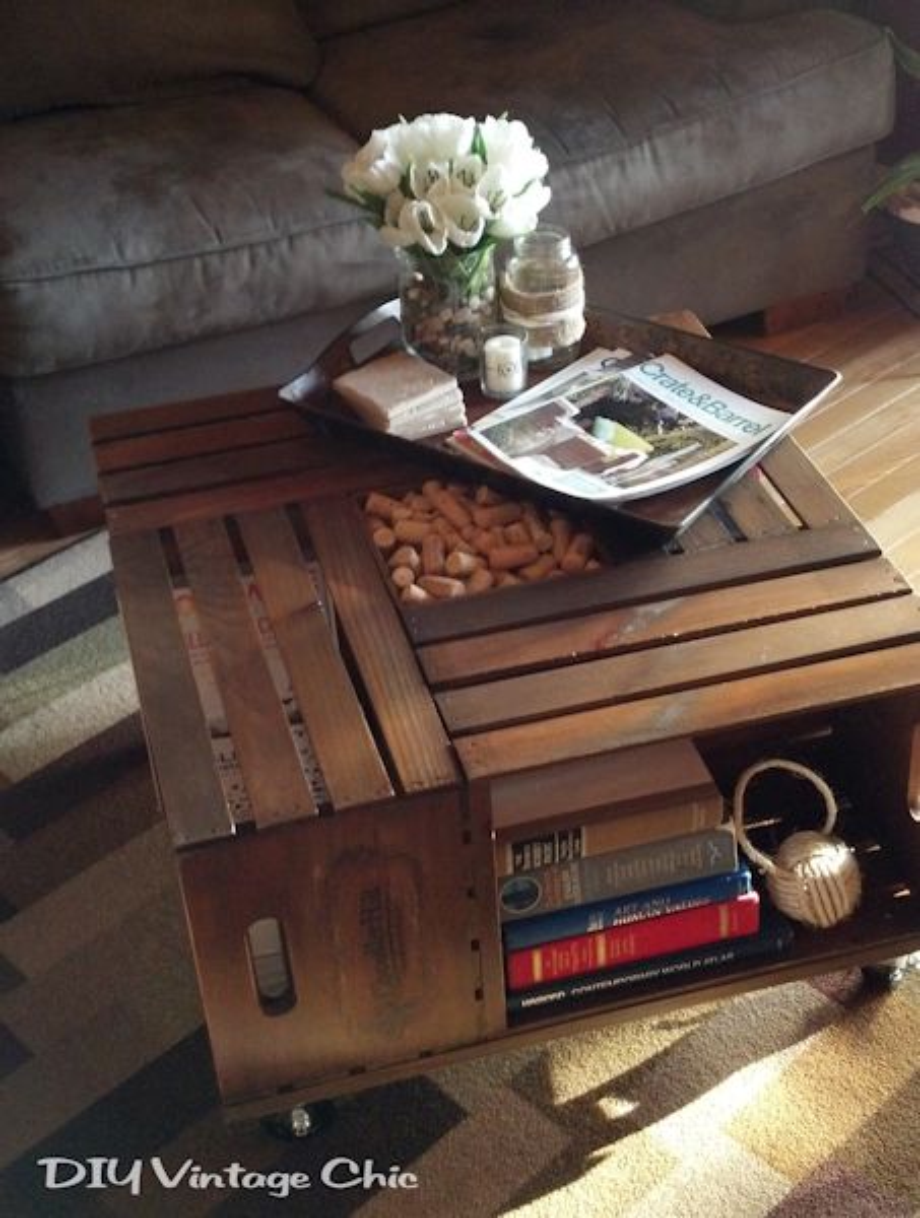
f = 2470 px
Q1. The blue book at (656, 969), length end to end? Reply in plain English.
A1. Somewhere around 0.29 m.

Q2. Estimate the true distance between the wooden serving tray at (598, 333) and the stacked magazine at (620, 427). Reply in plain English.
A2. Close to 0.20 m.

Q3. Could you tell me the width of the white tulip bouquet at (447, 218)? Reply in plain English.
A3. I'd estimate 0.20 m.

Q4. I'd like the real length of the red book at (634, 942), please. Reply in plain English.
A4. Around 0.25 m long.

